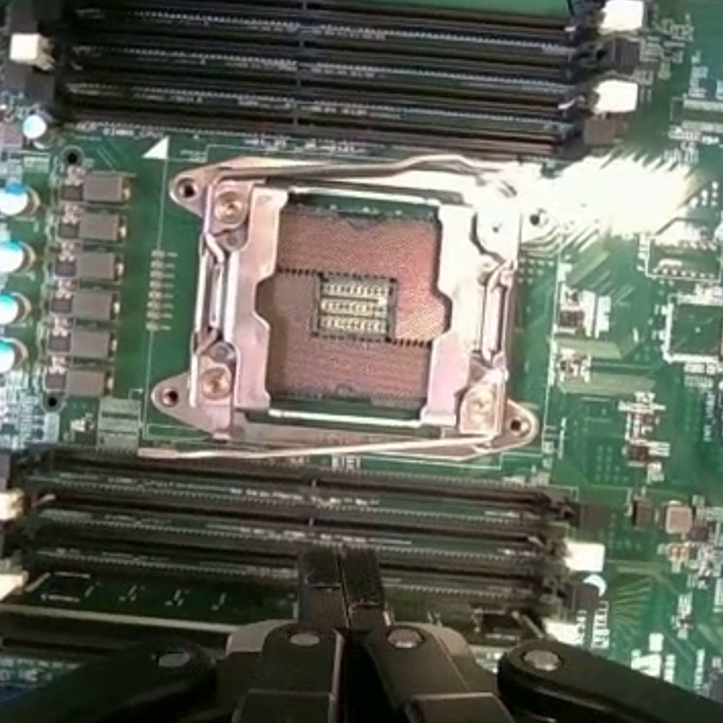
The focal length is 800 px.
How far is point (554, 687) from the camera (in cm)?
9.6
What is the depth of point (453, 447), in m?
0.21
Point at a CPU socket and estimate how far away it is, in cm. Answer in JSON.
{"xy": [355, 294], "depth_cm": 21.3}
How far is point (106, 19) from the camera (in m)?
0.21
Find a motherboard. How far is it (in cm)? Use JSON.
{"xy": [251, 263], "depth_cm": 20.7}
